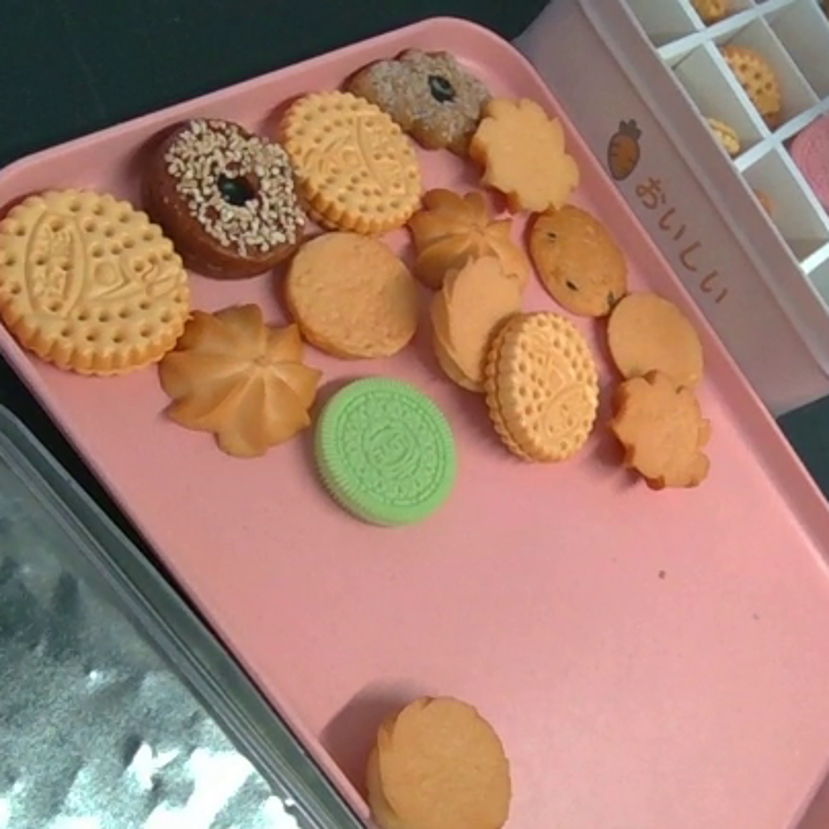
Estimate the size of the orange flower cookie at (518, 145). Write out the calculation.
Real span ≈ 4.1 cm
Opposite edges: (501, 98), (542, 210)
Span in the image = √((542 - 501)² + (210 - 98)²) = 119 px
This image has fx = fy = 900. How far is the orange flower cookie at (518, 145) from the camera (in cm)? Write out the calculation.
Distance from the camera = focal length · real span / span in the image = 900 · 4.1 / 119 = 31.0 cm
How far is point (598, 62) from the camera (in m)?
0.322
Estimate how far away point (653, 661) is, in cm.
29.0
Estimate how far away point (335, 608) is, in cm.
23.9
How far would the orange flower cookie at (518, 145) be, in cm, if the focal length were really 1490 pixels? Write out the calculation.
Distance from the camera = focal length · real span / span in the image = 1490 · 4.1 / 119 = 51.3 cm
